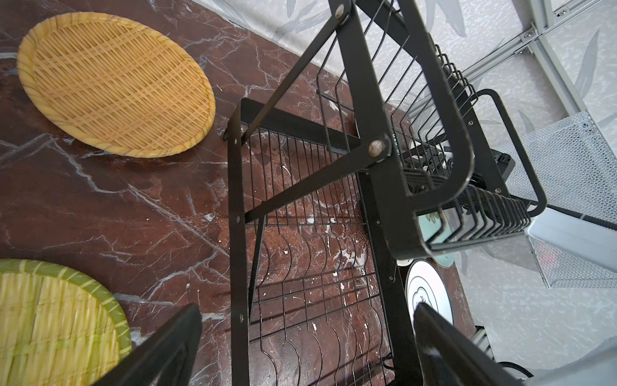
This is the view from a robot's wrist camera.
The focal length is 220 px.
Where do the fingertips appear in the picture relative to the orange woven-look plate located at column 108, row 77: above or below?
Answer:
below
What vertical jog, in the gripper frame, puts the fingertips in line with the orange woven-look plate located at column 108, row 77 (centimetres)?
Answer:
up by 8.7 centimetres
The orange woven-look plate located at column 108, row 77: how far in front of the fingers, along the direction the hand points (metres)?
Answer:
~0.226 metres
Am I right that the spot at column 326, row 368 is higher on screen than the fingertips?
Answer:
no
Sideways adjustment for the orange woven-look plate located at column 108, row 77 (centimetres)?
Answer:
left by 23.8 centimetres
